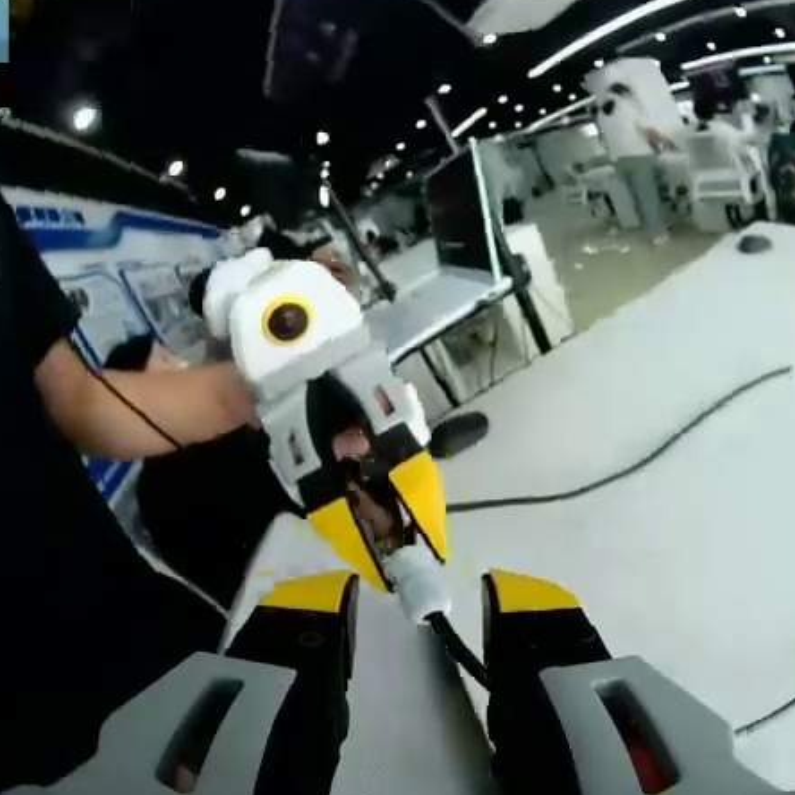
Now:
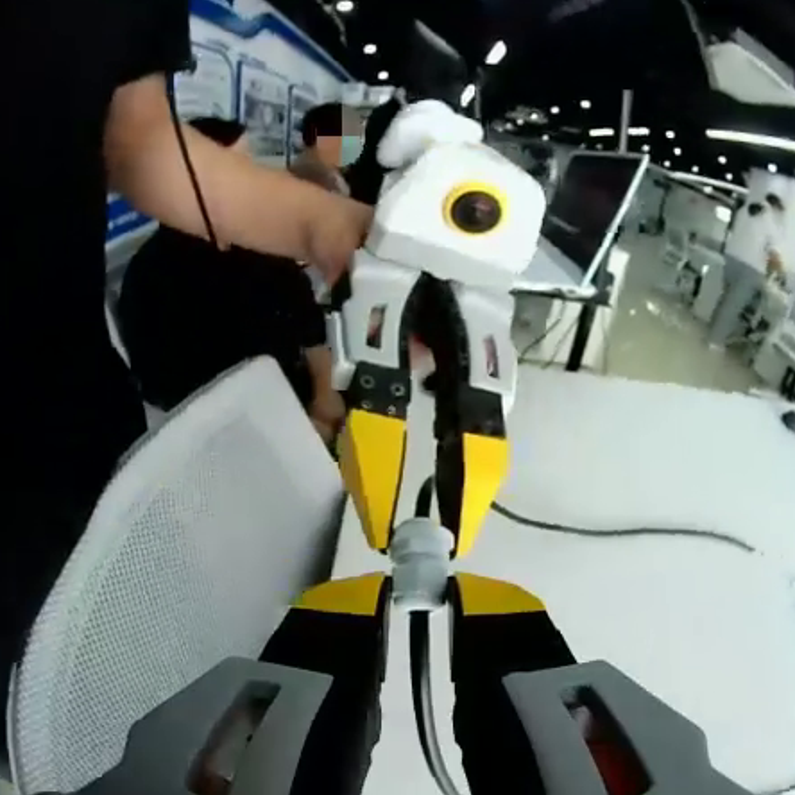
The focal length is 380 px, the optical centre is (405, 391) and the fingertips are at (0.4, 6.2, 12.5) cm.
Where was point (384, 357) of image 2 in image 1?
[310, 464]
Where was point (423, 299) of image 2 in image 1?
[321, 400]
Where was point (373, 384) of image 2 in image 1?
[310, 488]
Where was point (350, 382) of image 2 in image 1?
[302, 499]
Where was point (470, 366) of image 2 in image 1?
[370, 420]
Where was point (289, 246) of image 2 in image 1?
[224, 422]
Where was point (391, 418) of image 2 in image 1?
[334, 501]
